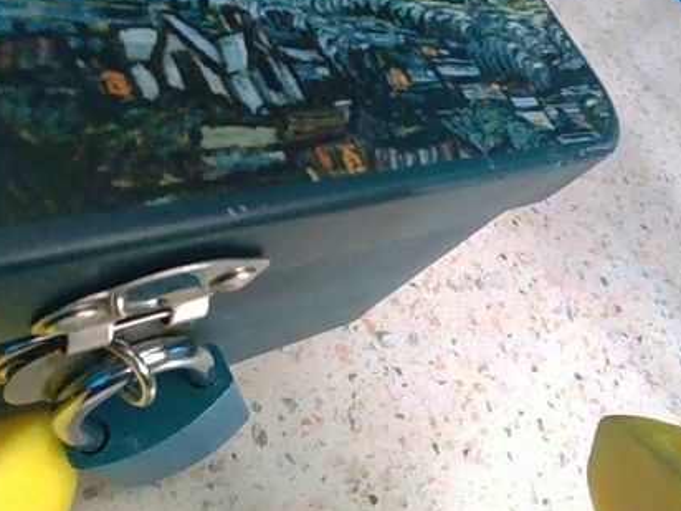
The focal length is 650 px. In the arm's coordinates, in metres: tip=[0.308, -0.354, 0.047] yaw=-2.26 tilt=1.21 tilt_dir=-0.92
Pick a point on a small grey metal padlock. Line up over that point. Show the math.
Small grey metal padlock: at (164, 425)
Where the gripper would land: (232, 501)
Error right in the picture ≈ -0.022 m
Error up in the picture ≈ 0.001 m
Picture right, in the arm's axes = (cos(yaw), sin(yaw)) = (cos(-2.26), sin(-2.26)) = (-0.636, -0.772)
Picture up, in the arm's axes = (-sin(yaw), cos(yaw)) = (0.772, -0.636)
Move = error right × picture right + error up × picture up = -0.022 × (-0.636, -0.772) + 0.001 × (0.772, -0.636) = (0.015, 0.016) m
New position = tip + move = (0.308, -0.354) + (0.015, 0.016) = (0.323, -0.338) m
Distance to move = √(0.015² + 0.016²) = 0.022 m
Lined up before moving (within 0.02 m)? 0.022 ≥ 0.02, so no
